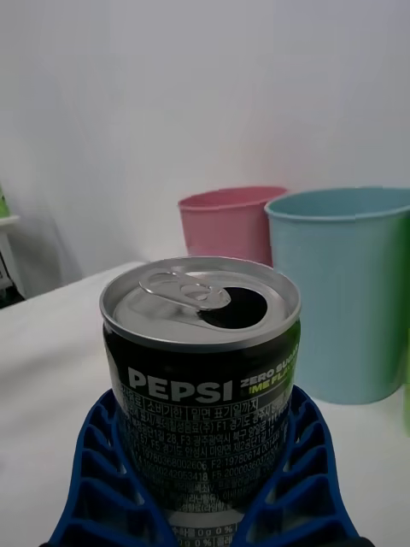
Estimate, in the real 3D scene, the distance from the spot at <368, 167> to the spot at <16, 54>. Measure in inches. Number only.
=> 48.9
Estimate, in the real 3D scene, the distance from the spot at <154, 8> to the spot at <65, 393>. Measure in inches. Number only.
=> 26.5
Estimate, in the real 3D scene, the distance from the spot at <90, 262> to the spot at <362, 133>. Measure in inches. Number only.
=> 43.8
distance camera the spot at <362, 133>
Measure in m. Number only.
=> 0.414
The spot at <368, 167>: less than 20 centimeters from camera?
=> no
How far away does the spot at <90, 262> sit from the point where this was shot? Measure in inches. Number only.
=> 51.9
